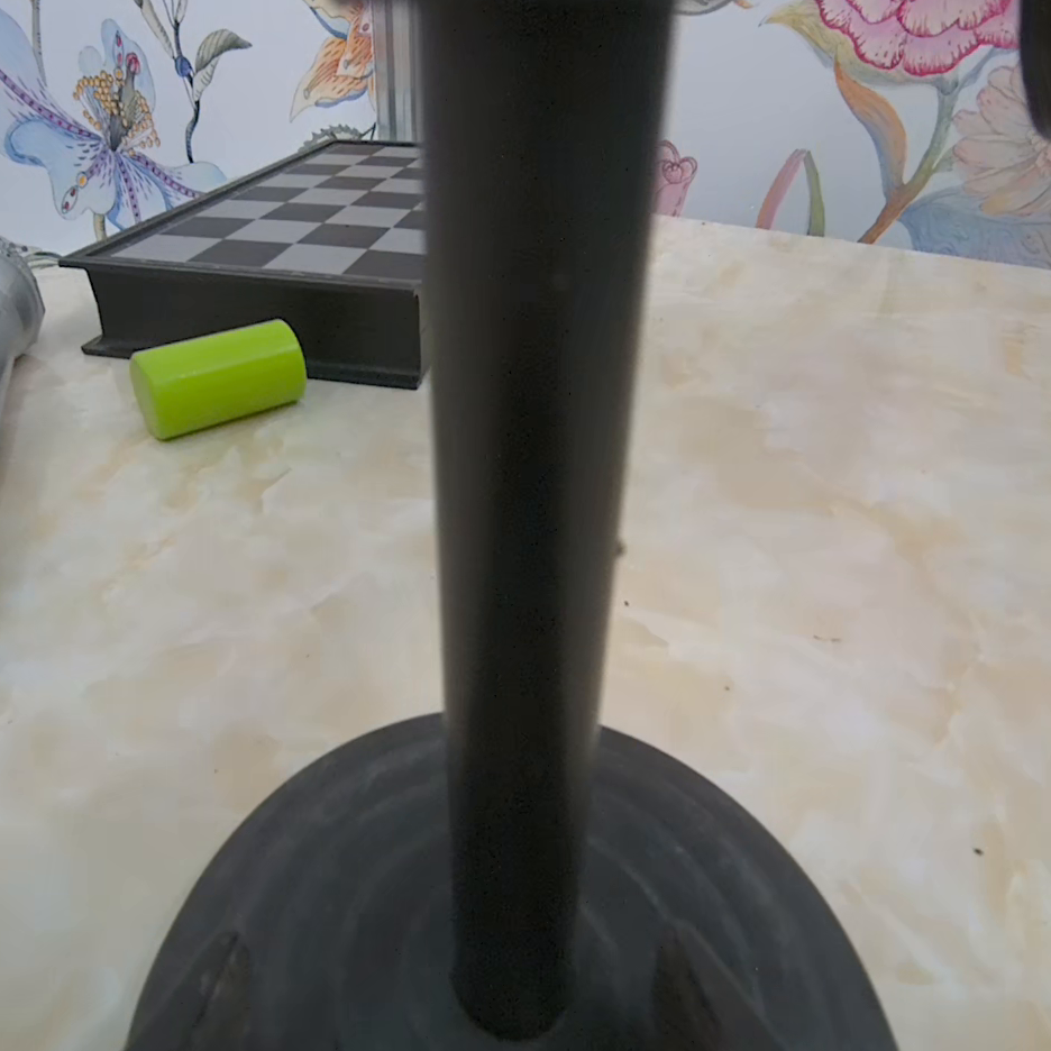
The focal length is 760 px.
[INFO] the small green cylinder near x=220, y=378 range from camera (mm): 271
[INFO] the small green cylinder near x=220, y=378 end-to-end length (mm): 60
